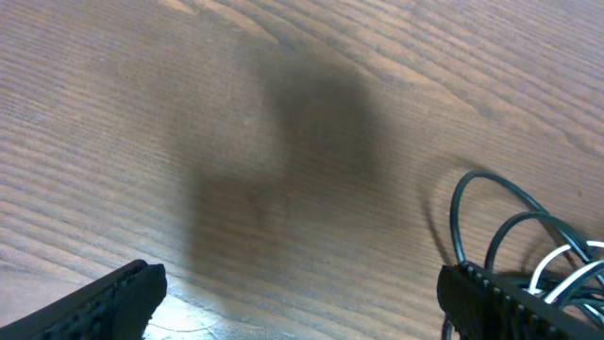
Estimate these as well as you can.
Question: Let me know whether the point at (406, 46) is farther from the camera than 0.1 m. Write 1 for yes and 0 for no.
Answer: 1

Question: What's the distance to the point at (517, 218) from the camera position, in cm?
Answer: 21.9 cm

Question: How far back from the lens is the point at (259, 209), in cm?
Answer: 19.0 cm

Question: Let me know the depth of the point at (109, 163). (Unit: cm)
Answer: 18.1 cm

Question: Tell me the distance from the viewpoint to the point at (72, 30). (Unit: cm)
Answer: 19.4 cm

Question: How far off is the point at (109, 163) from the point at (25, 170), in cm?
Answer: 4.3 cm

